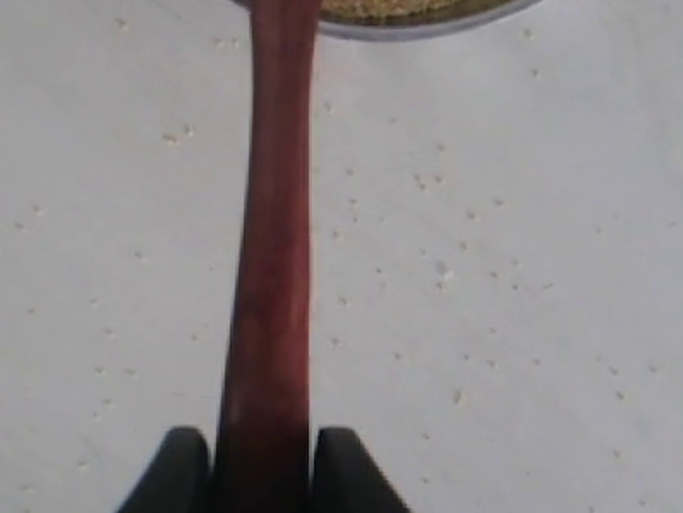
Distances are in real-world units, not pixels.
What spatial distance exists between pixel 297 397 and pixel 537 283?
17.2 centimetres

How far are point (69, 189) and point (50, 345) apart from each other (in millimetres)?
49

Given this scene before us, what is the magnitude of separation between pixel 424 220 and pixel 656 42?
0.082m

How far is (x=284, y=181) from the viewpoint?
0.362ft

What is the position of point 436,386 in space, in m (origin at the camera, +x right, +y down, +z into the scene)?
(0.030, 0.041, 0.272)

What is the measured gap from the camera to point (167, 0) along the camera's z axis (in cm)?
23.3

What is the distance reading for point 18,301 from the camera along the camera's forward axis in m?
0.248

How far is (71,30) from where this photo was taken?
232 mm

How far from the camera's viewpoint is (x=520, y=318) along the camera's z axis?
27.0 cm

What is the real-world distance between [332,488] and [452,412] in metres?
0.182

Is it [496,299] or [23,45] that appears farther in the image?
[496,299]

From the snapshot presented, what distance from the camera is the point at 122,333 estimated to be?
0.255 metres

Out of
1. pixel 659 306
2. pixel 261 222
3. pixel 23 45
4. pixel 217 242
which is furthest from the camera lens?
pixel 659 306

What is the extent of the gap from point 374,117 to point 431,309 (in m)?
0.062

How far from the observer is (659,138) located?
26.2cm

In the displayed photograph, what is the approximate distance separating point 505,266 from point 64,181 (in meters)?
0.135

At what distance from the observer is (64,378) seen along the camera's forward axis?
0.256m

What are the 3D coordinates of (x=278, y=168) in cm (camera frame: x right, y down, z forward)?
(-0.8, -1.1, 11.0)

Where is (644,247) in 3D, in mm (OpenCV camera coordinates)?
(92, -3, 270)

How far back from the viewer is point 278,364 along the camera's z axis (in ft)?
0.352

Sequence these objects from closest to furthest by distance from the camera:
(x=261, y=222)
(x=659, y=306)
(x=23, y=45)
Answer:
(x=261, y=222) → (x=23, y=45) → (x=659, y=306)
